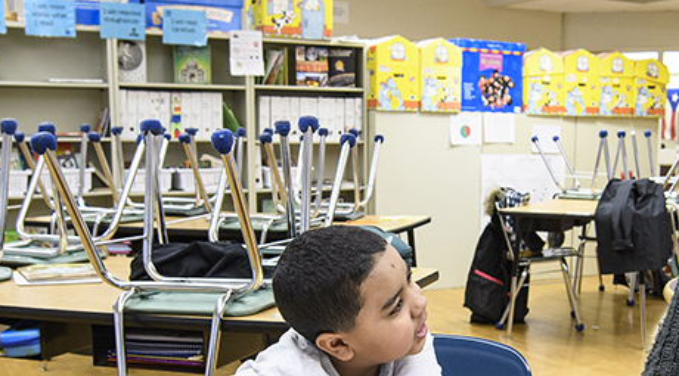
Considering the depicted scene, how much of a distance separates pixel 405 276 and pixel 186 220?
2.32 metres

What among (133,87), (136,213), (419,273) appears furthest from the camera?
(133,87)

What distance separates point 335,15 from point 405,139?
335 centimetres

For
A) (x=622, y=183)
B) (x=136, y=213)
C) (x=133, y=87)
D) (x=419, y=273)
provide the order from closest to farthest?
(x=419, y=273)
(x=136, y=213)
(x=622, y=183)
(x=133, y=87)

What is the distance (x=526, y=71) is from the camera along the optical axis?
19.7ft

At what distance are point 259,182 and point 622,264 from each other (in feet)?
8.03

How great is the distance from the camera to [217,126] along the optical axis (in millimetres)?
4970

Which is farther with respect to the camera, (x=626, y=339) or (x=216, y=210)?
(x=626, y=339)

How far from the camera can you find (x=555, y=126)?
604cm

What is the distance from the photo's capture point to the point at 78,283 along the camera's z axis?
2.02 m

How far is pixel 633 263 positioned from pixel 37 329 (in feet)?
9.94

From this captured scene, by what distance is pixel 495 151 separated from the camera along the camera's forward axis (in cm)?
586

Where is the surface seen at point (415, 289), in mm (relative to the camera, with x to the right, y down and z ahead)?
(107, 144, 1096)

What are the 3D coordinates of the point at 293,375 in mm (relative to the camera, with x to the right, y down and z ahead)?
(-62, 248, 1022)

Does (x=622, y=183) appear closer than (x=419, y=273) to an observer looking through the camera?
No

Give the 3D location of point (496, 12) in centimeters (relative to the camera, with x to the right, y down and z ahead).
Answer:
(188, -209, 946)

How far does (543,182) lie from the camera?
20.0ft

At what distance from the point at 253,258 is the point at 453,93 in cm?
425

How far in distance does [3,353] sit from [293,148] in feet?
12.6

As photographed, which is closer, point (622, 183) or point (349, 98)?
point (622, 183)

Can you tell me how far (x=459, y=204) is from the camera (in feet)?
18.8

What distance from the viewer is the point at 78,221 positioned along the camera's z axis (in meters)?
1.49

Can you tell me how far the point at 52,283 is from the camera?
201 cm
